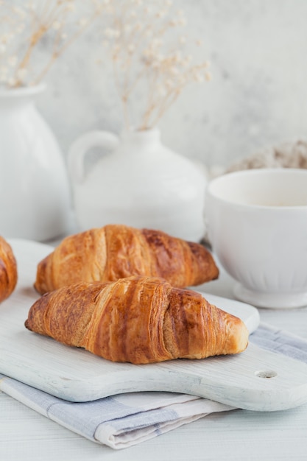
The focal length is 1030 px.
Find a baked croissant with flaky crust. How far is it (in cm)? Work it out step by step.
Location: (138, 321)
Edge pixels: (29, 310), (246, 332)
Size in pixels = √((246 - 29)² + (332 - 310)²) = 218 px
Physical size ≈ 14.6 cm
Distance = focal length × physical size / size in pixels = 1030 × 14.6 / 218 = 69.0 cm
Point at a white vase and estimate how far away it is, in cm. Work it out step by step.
Location: (137, 185)
Edge pixels: (68, 163), (203, 207)
Size in pixels = √((203 - 68)² + (207 - 163)²) = 142 px
Physical size ≈ 12.6 cm
Distance = focal length × physical size / size in pixels = 1030 × 12.6 / 142 = 91.4 cm
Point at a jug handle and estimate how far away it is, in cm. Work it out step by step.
Location: (85, 148)
Edge pixels: (68, 170), (109, 131)
Size in pixels = √((109 - 68)² + (170 - 131)²) = 57 px
Physical size ≈ 5.1 cm
Distance = focal length × physical size / size in pixels = 1030 × 5.1 / 57 = 92.2 cm
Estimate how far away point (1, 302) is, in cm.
78.3
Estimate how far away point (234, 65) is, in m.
1.077
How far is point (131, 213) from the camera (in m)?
0.893
